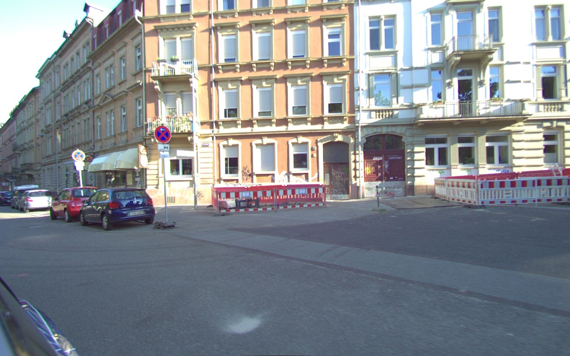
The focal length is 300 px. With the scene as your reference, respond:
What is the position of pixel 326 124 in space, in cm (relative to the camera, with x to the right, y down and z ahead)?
(277, -315, 1808)

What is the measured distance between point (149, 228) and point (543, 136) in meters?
20.9

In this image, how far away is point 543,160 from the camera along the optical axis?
1681 centimetres

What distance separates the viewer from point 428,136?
57.7 feet

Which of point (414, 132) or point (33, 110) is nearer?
point (414, 132)

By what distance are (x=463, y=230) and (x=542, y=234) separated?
1.53 m

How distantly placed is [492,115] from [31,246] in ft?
70.9

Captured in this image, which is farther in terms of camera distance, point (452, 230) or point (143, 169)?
point (143, 169)

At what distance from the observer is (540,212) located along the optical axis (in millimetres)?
9494

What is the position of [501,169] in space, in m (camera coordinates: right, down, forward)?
(12.75, -0.43, 17.06)

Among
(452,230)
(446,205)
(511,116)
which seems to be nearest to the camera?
(452,230)

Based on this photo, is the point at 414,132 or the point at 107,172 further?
the point at 107,172

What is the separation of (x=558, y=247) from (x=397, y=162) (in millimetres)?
12557

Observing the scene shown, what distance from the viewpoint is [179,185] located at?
61.9 feet

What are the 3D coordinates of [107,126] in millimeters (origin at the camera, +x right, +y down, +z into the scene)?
(-14186, -4039, 24334)

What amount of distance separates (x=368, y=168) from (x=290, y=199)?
209 inches

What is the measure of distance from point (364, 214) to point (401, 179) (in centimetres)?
734

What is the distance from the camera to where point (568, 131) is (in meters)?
16.7

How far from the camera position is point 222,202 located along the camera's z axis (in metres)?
15.4

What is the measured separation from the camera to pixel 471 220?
8862 millimetres

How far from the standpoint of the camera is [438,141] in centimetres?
1966

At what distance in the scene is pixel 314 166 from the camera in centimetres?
1815

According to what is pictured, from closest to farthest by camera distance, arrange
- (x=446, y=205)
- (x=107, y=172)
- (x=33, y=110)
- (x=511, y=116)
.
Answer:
(x=446, y=205), (x=511, y=116), (x=107, y=172), (x=33, y=110)
